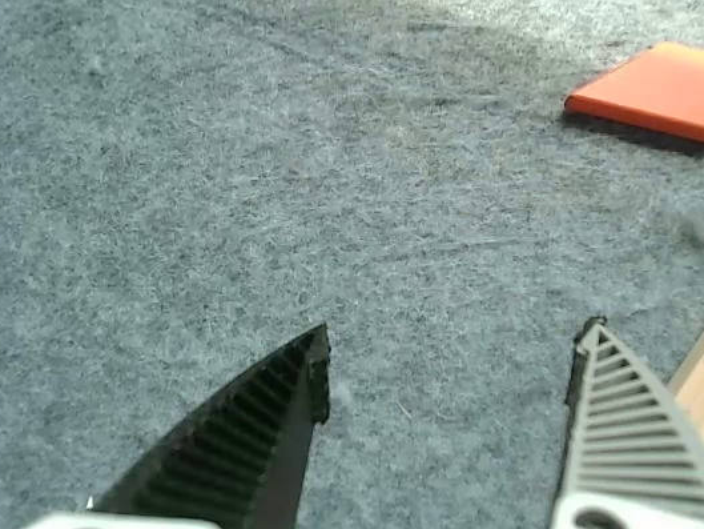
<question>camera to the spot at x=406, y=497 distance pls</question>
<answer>7 inches</answer>
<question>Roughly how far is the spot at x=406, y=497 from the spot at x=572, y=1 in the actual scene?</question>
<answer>6 inches</answer>
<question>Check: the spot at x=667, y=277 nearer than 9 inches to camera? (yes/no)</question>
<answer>yes</answer>
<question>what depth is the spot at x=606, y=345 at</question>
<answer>4 inches</answer>
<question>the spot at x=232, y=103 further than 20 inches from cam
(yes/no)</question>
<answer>no</answer>
